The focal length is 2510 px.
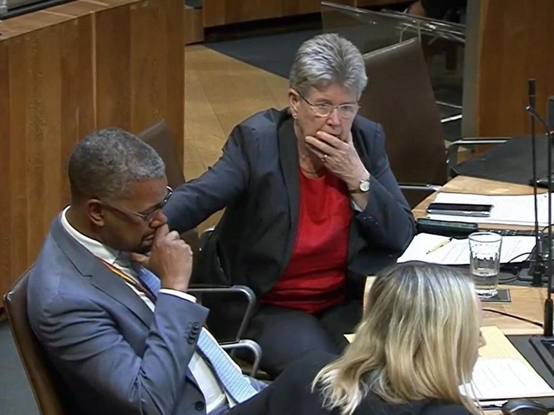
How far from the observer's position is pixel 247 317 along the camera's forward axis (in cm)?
659

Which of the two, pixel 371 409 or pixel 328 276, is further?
pixel 328 276

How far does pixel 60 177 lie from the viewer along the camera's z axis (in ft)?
29.8

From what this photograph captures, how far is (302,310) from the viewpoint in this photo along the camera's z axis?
6865 mm

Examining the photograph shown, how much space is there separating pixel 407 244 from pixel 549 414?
1.80 metres

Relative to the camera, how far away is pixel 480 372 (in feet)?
17.4

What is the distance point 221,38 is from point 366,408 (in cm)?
1290

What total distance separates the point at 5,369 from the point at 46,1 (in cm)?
157

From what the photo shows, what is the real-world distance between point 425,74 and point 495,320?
2.93 m

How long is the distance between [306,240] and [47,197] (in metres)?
2.44

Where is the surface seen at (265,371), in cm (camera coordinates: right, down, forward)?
(-3, 43, 656)

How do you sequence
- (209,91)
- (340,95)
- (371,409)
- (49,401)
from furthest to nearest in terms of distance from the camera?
(209,91) > (340,95) > (49,401) > (371,409)

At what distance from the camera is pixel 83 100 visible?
30.2 feet

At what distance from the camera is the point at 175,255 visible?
5470 millimetres

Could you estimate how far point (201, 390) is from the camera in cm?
551

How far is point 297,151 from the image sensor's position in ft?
22.3

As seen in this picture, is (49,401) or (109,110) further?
(109,110)

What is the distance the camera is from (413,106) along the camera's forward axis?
8.63 m

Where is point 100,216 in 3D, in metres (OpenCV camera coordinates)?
(-0.37, 0.02, 5.28)

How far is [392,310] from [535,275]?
80.1 inches

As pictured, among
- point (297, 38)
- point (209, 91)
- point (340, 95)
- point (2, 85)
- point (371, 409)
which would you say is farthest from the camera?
point (297, 38)

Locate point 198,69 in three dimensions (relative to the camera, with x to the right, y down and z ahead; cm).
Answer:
(-48, -85, 1535)

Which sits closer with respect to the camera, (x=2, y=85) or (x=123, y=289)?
(x=123, y=289)
